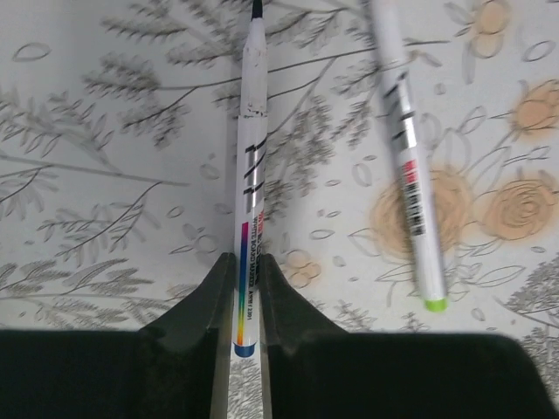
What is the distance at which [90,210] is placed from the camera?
0.137 meters

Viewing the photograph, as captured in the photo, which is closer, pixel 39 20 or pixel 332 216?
pixel 39 20

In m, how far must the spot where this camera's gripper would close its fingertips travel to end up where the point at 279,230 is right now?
0.018

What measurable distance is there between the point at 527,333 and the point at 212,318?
0.166m

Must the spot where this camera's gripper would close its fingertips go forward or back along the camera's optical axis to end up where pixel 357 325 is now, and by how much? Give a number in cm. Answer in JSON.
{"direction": "forward", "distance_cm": 2.1}

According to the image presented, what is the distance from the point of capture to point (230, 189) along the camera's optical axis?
0.458ft

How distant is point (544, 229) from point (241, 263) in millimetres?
125

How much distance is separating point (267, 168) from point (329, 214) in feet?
0.100

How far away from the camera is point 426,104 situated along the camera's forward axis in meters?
0.136

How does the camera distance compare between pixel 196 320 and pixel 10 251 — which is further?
pixel 10 251

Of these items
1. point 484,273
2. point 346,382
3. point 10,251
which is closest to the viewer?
point 346,382

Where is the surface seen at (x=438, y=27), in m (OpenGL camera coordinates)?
(0.052, 0.060, -0.127)

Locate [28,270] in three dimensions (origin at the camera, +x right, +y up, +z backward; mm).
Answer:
(-101, -24, -143)

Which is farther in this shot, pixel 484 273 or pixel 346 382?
pixel 484 273

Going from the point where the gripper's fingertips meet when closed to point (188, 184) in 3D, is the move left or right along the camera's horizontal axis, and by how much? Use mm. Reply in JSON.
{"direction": "left", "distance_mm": 21}

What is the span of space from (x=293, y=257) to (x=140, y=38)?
0.316 ft

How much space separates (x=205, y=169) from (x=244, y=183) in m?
0.015

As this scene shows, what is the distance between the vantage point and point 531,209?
0.156m

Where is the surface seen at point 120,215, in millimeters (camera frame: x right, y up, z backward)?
(-60, -2, -139)

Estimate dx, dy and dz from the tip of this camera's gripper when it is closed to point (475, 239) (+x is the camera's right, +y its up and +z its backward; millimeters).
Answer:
(93, 9, -10)

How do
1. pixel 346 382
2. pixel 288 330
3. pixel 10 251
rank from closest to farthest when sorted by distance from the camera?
pixel 346 382
pixel 288 330
pixel 10 251

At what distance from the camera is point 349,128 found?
5.36 inches

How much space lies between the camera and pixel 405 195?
14.3 cm

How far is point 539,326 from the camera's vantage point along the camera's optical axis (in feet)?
0.591

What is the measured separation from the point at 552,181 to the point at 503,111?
1.48 inches

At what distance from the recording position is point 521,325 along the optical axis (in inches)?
7.04

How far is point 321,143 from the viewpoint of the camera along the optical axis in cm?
13.7
